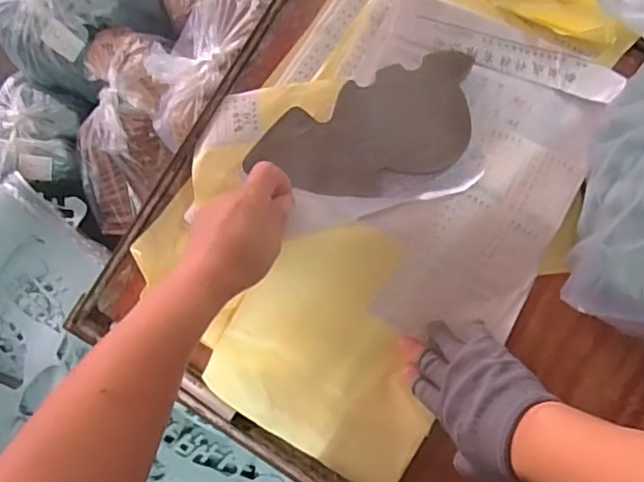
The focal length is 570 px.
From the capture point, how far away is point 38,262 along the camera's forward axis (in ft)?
3.479

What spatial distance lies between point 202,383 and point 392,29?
367 mm

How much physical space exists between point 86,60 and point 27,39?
11.6 centimetres

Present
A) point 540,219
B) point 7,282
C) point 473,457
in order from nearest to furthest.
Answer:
point 473,457 → point 540,219 → point 7,282

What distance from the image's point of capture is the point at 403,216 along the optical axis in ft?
1.575

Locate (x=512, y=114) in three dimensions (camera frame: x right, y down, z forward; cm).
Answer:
(17.0, -11.3, 50.6)

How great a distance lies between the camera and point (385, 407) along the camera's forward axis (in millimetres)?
506

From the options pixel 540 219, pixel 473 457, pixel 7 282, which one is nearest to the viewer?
pixel 473 457

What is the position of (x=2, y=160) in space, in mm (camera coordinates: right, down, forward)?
(-653, -164, 1166)

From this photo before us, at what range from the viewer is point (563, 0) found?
0.489 metres

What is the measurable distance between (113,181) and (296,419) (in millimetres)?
799

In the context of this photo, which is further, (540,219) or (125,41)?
(125,41)

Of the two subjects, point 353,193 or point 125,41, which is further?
point 125,41

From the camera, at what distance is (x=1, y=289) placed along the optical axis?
1059 millimetres

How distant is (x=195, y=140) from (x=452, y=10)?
0.261 meters

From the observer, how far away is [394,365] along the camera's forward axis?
50.5cm

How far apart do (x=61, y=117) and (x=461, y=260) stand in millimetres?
982

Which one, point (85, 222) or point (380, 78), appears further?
point (85, 222)

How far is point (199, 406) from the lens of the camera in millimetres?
527

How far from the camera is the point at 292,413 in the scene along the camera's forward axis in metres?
0.511

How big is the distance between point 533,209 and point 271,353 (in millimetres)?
262

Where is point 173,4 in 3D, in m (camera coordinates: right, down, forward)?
(-0.277, -0.441, 1.058)

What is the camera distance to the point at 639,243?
332 millimetres
